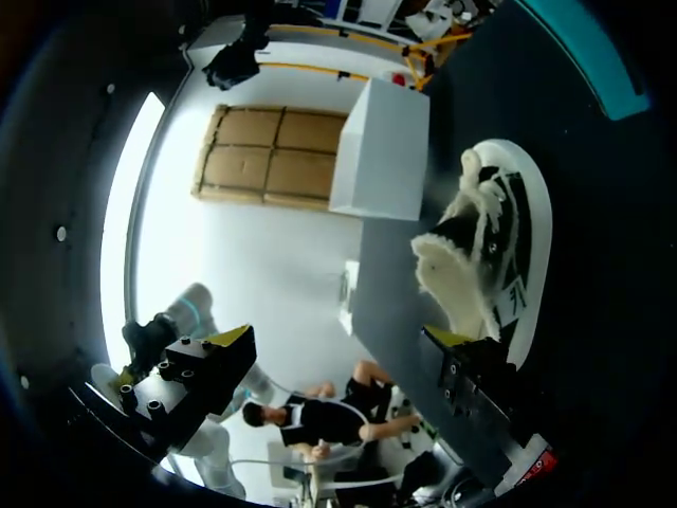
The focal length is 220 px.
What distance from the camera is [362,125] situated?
1.892 ft

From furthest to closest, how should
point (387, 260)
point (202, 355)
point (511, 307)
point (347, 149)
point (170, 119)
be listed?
point (170, 119) → point (347, 149) → point (387, 260) → point (511, 307) → point (202, 355)

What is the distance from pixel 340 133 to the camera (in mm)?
1525

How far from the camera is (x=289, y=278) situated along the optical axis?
1613 millimetres

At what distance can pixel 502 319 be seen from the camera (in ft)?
0.461

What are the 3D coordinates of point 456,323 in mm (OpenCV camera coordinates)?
(118, 72, 194)

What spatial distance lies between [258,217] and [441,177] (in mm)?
1439

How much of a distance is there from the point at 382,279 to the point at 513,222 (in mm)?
445

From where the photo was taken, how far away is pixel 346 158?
701mm

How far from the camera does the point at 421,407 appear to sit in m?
0.288

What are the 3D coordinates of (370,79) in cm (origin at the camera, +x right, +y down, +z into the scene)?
(6.6, -35.6, 36.3)

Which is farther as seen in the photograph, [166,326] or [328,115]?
[328,115]

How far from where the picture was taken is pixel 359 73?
1661 mm

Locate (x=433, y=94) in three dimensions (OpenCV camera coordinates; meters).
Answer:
(0.207, -0.344, 0.372)

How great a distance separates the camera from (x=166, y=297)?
141.5 centimetres

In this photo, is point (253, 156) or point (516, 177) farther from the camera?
point (253, 156)

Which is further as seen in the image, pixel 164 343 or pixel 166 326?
pixel 166 326

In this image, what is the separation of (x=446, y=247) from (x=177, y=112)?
7.926ft

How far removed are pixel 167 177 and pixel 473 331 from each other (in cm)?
211.1

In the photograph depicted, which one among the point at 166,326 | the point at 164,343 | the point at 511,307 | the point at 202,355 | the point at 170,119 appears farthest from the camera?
the point at 170,119

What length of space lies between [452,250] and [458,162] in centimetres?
24.1

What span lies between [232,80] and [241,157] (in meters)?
0.588

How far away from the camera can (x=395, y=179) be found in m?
0.404
